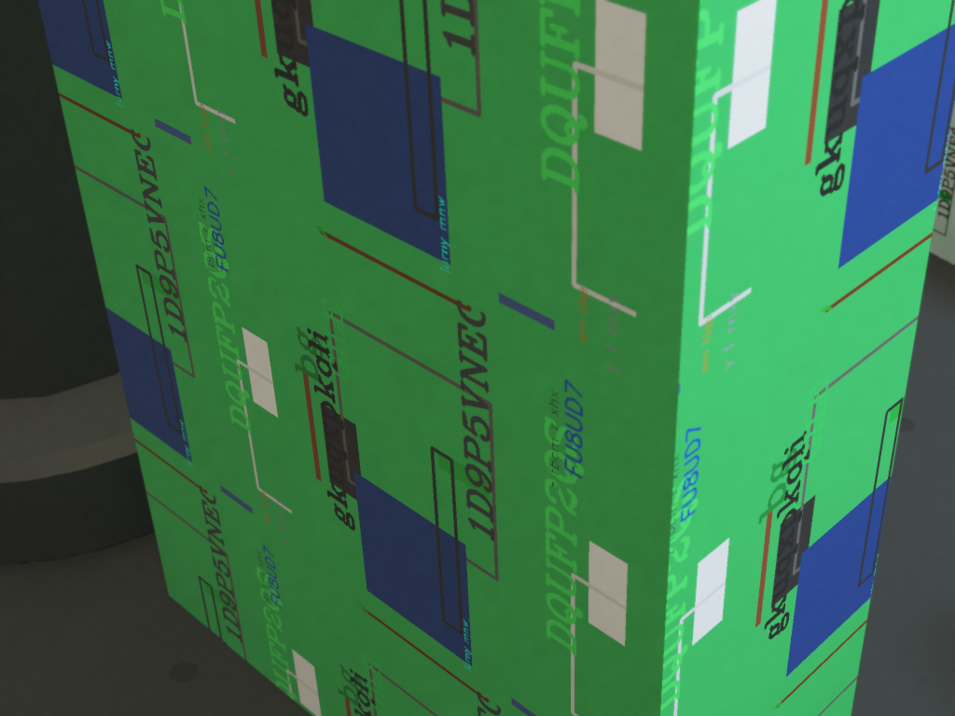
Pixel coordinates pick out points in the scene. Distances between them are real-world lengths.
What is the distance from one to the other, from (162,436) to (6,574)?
3.30 inches

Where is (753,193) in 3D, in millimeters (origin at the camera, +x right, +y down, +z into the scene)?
(36, -22, 191)

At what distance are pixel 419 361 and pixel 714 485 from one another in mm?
54

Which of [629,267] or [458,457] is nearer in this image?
[629,267]

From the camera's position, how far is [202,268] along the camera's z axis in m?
0.28

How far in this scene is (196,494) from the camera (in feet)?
1.09

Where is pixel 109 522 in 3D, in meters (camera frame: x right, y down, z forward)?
(-0.096, 0.043, 0.382)

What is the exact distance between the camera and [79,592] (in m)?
0.38

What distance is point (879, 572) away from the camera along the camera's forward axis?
37.3 centimetres

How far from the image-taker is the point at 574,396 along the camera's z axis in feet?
0.70

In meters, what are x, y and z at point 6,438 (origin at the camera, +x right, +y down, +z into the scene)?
(-0.121, 0.021, 0.374)

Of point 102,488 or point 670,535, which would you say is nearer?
point 670,535

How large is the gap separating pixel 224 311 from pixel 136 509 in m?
0.12

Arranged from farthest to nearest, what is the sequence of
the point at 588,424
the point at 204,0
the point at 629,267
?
the point at 204,0 > the point at 588,424 > the point at 629,267

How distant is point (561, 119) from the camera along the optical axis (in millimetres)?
190

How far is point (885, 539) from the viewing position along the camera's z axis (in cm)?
38.3

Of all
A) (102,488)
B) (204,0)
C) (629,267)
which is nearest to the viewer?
(629,267)

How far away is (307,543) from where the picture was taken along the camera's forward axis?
301mm

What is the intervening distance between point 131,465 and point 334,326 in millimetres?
140

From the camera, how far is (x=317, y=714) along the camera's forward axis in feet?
1.11

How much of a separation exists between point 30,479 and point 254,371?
111 mm

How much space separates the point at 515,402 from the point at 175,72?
0.286ft
